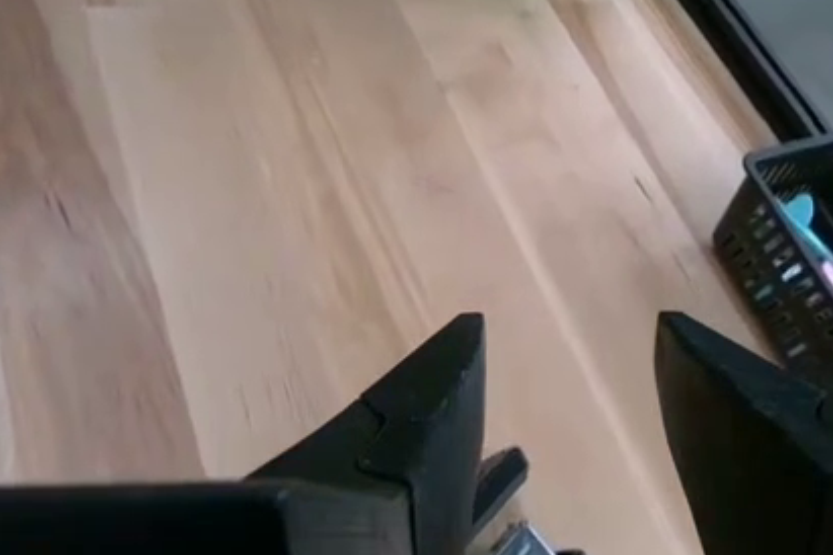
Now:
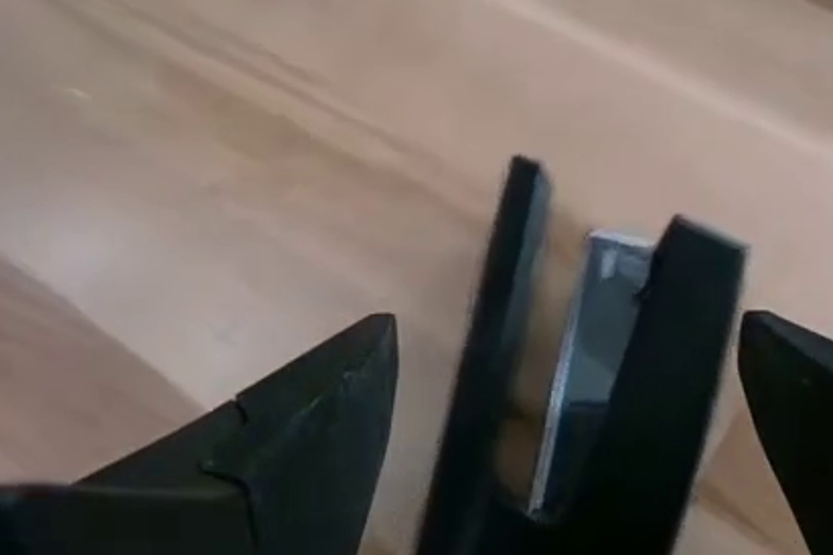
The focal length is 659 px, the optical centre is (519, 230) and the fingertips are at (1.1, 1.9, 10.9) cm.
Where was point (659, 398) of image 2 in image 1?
out of view
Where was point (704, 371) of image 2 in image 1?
out of view
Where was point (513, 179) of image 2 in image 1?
[502, 465]
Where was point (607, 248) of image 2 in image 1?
[528, 538]
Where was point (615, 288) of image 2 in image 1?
out of view
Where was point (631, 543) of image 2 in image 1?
out of view
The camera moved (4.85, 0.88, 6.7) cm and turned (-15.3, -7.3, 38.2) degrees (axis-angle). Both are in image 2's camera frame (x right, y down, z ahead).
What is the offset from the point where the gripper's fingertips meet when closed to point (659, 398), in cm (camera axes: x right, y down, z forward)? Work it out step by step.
Same point in image 1: out of view, so can't triangulate
Estimated depth ≈ 12.4 cm
Right of the camera = (x − centre x) × depth / focal length = (659 − 519) × 12.4 / 659 = 2.6 cm
Down from the camera = (y − centre y) × depth / focal length = (398 − 230) × 12.4 / 659 = 3.2 cm
Offset = (right, down, depth) − fingertips = (2.6, 3.2, 12.4) − (1.1, 1.9, 10.9) = (1.5, 1.3, 1.5) cm
Between the fingers? maybe
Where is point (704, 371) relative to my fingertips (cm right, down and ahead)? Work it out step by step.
Same point in image 1: out of view, so can't triangulate
Estimated depth ≈ 12.5 cm
Right of the camera = (x − centre x) × depth / focal length = (704 − 519) × 12.5 / 659 = 3.5 cm
Down from the camera = (y − centre y) × depth / focal length = (371 − 230) × 12.5 / 659 = 2.7 cm
Offset = (right, down, depth) − fingertips = (3.5, 2.7, 12.5) − (1.1, 1.9, 10.9) = (2.4, 0.8, 1.6) cm
Between the fingers? maybe
